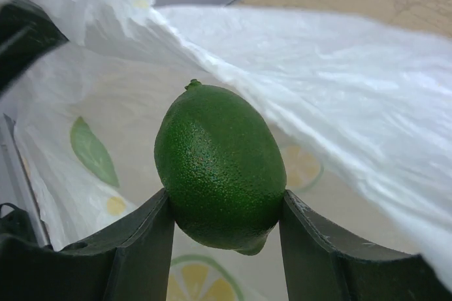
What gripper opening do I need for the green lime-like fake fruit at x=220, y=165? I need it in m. Roughly 0.063 meters.
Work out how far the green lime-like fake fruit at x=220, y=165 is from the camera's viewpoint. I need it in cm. Roughly 11.5 centimeters.
